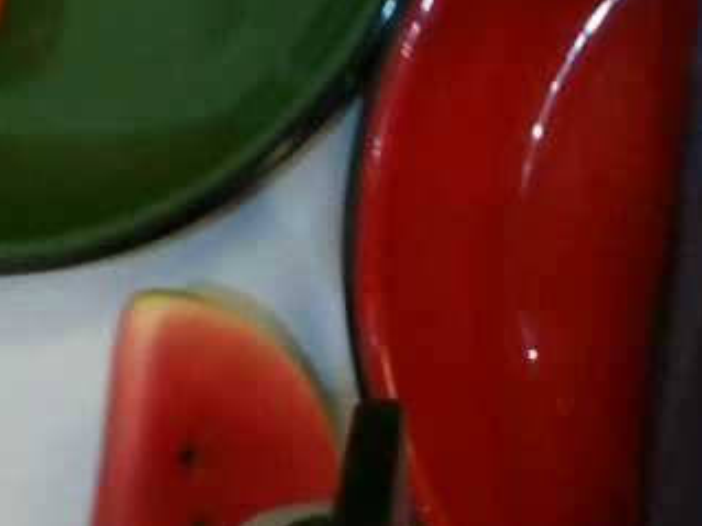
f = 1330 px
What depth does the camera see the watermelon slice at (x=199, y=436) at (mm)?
roughly 264 millimetres

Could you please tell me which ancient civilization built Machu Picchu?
The Inca

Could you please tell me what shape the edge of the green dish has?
The edge of the green dish is curved.

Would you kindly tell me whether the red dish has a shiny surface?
Yes, the red dish is shiny and shows bright reflections.

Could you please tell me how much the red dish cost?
I'm sorry, but I can't tell the price of the red dish from a photo.

